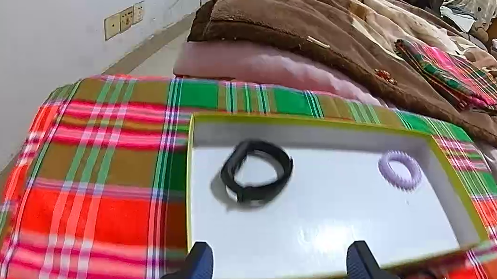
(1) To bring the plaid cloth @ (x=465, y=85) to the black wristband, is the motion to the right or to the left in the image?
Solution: left
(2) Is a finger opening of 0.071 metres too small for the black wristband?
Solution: no
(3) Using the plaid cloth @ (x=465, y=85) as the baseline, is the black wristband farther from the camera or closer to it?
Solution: closer
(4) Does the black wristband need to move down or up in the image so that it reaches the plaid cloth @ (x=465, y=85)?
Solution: up
